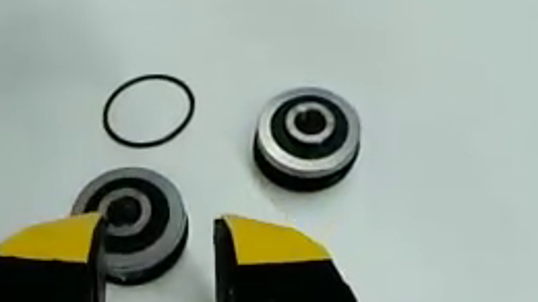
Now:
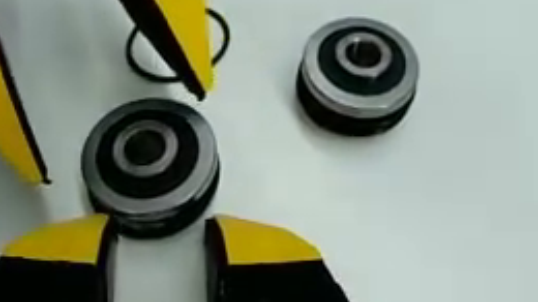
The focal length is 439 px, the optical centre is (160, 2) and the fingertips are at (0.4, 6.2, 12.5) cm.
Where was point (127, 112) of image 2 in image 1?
[108, 180]
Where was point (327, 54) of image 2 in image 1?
[279, 124]
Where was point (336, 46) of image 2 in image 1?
[286, 116]
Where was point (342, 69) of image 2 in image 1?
[291, 137]
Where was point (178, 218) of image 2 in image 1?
[156, 268]
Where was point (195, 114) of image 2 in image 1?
[165, 181]
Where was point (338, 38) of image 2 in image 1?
[288, 108]
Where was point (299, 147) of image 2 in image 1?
[256, 202]
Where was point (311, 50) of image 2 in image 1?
[264, 121]
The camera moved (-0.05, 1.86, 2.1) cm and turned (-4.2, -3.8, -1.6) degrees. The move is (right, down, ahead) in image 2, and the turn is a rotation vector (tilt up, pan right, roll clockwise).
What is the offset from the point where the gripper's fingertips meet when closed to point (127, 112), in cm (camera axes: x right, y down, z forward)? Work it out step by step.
Match in image 1: (108, 180)
Lens distortion: too large to triangulate
Estimated depth ≈ 13.6 cm
Right of the camera = (x − centre x) × depth ÷ focal length = (127 − 160) × 13.6 ÷ 439 = -1.0 cm
Down from the camera = (y − centre y) × depth ÷ focal length = (112 − 2) × 13.6 ÷ 439 = 3.4 cm
From the fingertips = (right, down, depth) − fingertips = (-1.0, 3.4, 13.6) − (0.4, 6.2, 12.5) = (-1.4, -2.8, 1.1) cm
Is that point where the fingertips would close? no
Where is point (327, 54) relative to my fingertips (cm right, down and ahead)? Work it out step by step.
Match in image 1: (279, 124)
Lens distortion: too large to triangulate
Estimated depth ≈ 14.0 cm
Right of the camera ≈ 5.7 cm
Down from the camera ≈ 1.8 cm
From the fingertips = (right, down, depth) − fingertips = (5.7, 1.8, 14.0) − (0.4, 6.2, 12.5) = (5.3, -4.4, 1.5) cm
Is that point where the fingertips would close? no
